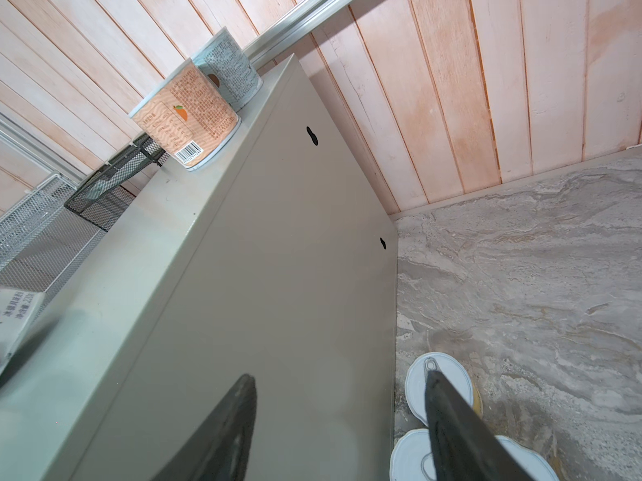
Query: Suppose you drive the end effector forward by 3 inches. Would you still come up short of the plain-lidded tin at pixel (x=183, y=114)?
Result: yes
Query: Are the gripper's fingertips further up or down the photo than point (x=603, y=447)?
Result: up
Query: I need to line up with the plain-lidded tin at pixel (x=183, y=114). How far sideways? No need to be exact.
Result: left 13 centimeters
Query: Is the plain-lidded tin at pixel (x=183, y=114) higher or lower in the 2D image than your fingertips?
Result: higher
